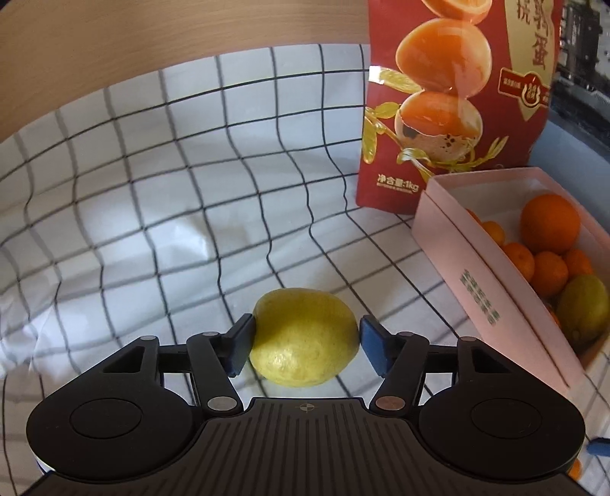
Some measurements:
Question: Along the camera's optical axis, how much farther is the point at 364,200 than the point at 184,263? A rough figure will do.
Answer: ~4 inches.

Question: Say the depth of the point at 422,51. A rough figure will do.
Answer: ~7 inches.

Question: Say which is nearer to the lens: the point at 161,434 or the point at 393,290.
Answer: The point at 161,434.

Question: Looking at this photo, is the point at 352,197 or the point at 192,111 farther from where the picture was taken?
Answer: The point at 352,197.

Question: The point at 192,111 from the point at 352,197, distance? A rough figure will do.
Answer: ~7 inches.

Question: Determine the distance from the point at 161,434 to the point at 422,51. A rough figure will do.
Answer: ~10 inches.

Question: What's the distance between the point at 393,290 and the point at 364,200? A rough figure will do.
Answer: ~4 inches.

